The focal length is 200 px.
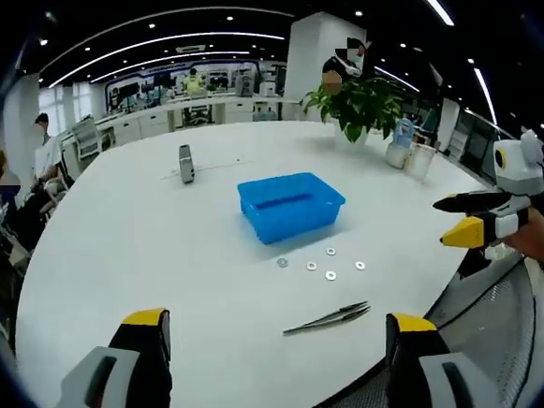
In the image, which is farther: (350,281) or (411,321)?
(350,281)

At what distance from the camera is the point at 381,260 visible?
289 mm

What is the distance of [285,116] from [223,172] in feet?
11.415

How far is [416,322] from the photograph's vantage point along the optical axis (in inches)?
2.74

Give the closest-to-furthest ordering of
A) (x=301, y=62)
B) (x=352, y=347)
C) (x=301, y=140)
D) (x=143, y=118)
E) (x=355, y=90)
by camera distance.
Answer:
1. (x=352, y=347)
2. (x=355, y=90)
3. (x=301, y=140)
4. (x=143, y=118)
5. (x=301, y=62)

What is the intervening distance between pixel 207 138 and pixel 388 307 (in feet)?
2.759

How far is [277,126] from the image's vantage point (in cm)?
99.9

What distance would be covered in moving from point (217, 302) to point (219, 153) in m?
0.516

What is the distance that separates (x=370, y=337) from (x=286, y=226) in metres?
0.204

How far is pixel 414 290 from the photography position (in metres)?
0.233

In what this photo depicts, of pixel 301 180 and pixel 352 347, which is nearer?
pixel 352 347

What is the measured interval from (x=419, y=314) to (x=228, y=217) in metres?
0.368

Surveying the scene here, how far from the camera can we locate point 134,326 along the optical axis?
6.5 centimetres

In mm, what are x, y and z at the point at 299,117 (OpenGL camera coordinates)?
(455, 1514, -3183)

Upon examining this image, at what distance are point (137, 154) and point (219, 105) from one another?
238.9cm

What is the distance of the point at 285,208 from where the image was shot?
1.290ft

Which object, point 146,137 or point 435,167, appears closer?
point 435,167

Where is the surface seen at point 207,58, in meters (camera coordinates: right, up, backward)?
(-1.764, 3.922, -4.018)

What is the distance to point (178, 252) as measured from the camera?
286 millimetres

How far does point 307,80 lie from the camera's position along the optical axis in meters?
2.680

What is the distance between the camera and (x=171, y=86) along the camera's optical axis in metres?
4.014

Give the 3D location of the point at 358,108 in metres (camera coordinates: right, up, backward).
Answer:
(0.273, 0.318, -0.544)

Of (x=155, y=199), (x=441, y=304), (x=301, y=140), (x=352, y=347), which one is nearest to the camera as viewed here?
(x=352, y=347)
